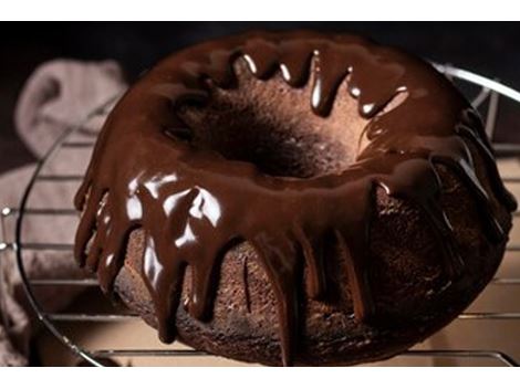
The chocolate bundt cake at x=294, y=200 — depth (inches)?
32.7 in
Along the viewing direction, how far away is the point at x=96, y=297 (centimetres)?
102.6 cm
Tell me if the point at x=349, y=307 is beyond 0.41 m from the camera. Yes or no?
Yes
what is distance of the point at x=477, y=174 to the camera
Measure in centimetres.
89.3 cm
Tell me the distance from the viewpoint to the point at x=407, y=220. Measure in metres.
0.850 m
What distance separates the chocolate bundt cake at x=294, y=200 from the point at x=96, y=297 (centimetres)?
24.2 cm
